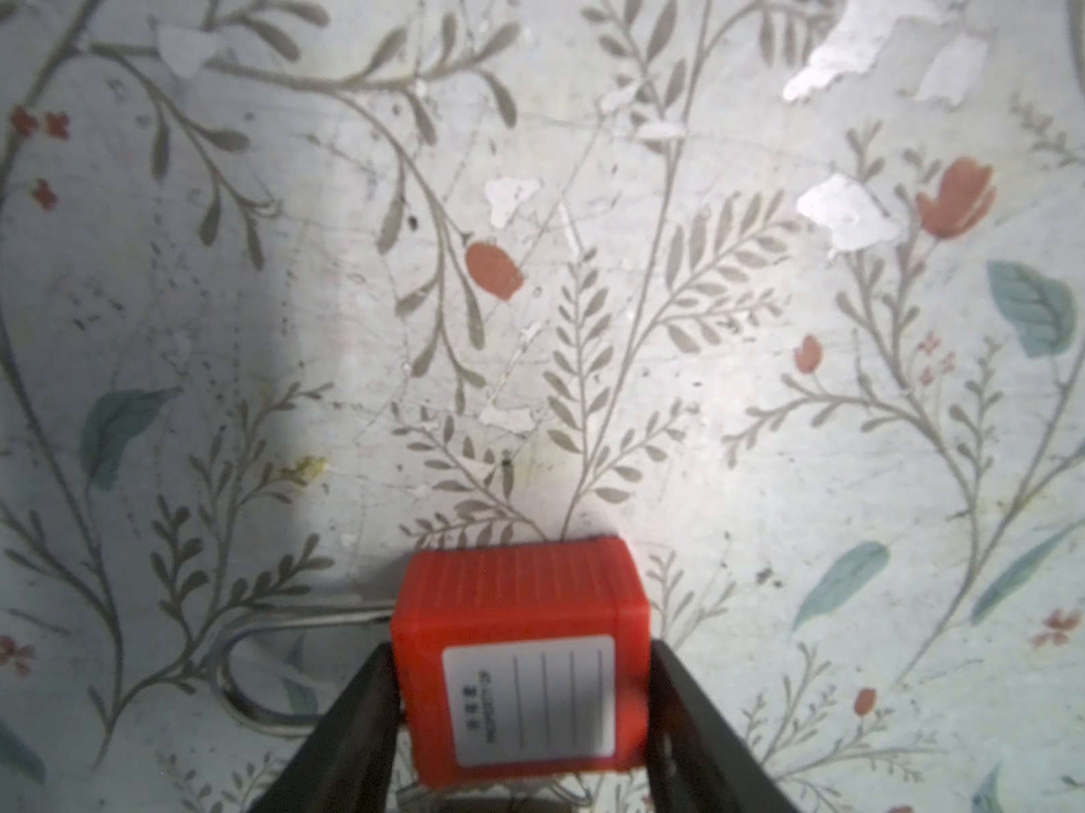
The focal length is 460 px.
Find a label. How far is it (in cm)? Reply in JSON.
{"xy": [533, 692], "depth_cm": 8.2}
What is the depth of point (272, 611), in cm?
10.1
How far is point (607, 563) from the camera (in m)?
0.088
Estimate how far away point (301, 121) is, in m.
0.073
